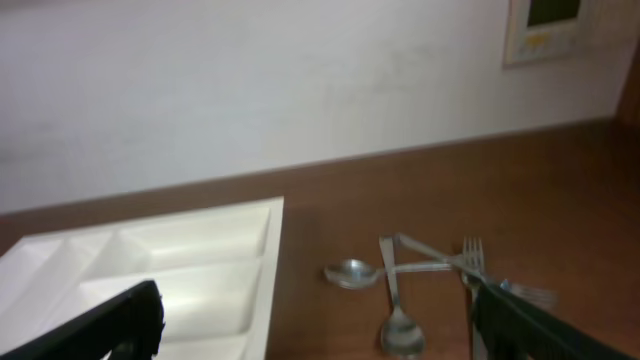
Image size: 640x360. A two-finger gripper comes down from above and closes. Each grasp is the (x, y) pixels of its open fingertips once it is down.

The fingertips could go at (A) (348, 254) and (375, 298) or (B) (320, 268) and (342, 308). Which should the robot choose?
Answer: A

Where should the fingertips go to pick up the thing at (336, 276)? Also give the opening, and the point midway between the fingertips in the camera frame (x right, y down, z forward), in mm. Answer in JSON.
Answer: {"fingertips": [[343, 258], [363, 298]], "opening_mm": 67, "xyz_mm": [43, 119, 391]}

